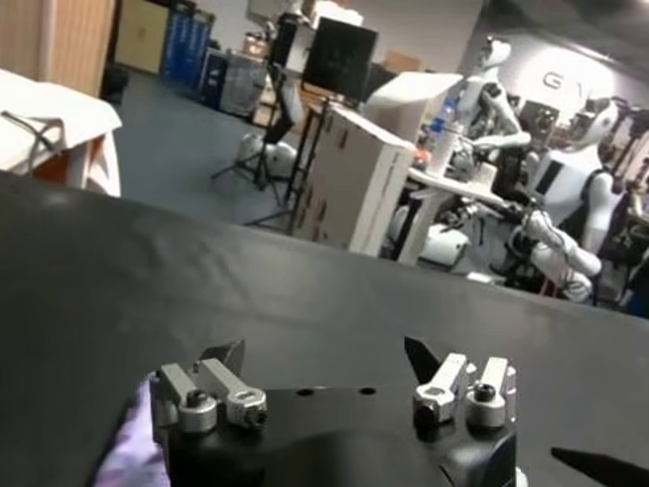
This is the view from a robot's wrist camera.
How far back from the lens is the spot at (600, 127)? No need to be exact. 75in
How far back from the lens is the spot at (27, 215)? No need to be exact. 18in
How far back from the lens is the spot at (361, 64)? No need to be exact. 82in
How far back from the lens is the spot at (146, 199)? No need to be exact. 101in
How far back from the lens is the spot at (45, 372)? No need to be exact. 11in
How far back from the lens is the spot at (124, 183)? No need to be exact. 105in
